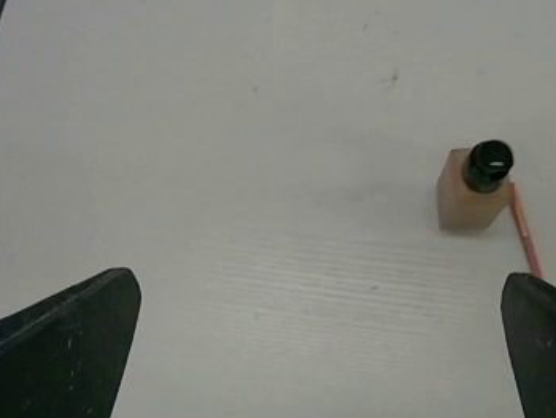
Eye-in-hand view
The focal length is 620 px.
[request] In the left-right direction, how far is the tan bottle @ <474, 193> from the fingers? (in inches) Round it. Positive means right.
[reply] +3
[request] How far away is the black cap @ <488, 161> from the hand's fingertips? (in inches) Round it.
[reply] 7
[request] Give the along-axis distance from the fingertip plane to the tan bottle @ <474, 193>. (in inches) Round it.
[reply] 5
